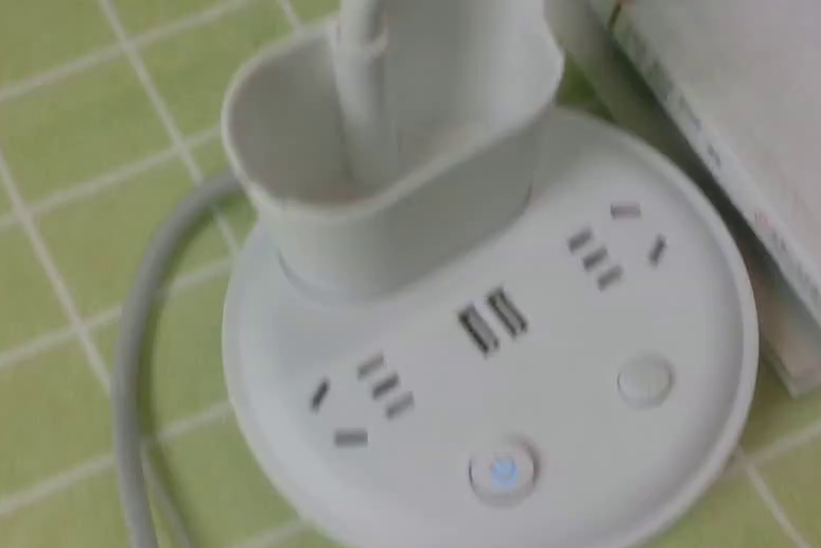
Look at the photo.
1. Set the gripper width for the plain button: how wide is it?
13 mm
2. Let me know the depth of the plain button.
233 mm
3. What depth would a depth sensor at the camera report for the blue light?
226 mm
